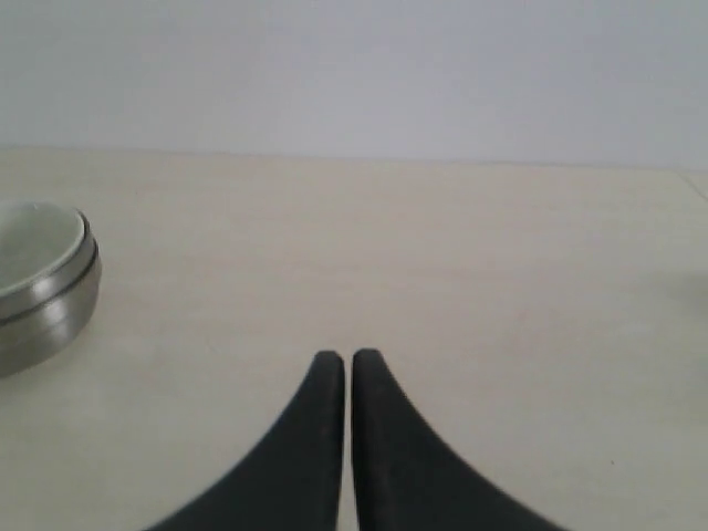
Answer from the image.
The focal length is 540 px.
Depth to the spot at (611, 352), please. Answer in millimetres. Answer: 388 millimetres
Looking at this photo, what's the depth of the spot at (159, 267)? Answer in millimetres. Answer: 467 millimetres
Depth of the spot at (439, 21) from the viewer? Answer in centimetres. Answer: 59.0 centimetres
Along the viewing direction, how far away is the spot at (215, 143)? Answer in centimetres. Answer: 68.5 centimetres
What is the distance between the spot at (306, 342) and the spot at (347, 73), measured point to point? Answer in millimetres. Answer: 357 millimetres
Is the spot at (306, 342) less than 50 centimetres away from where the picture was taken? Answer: yes
